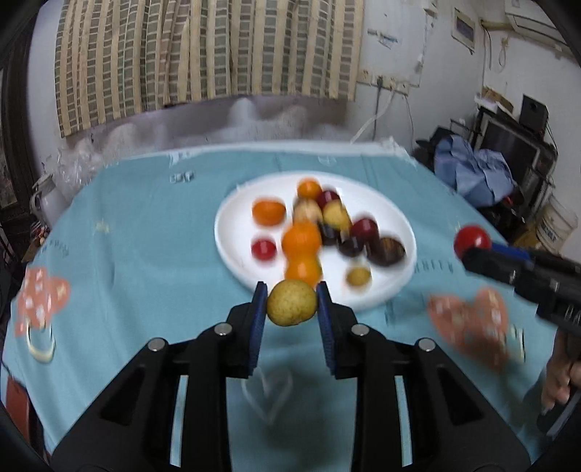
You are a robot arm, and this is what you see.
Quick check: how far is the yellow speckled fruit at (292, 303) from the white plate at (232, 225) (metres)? 0.195 metres.
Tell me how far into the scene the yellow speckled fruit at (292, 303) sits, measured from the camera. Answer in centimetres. 10.4 centimetres.
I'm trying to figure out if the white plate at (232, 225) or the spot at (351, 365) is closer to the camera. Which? The spot at (351, 365).
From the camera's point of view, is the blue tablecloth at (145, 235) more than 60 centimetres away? No.
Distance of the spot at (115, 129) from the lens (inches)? 29.4 inches.
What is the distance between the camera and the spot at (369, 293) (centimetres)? 21.5 centimetres.
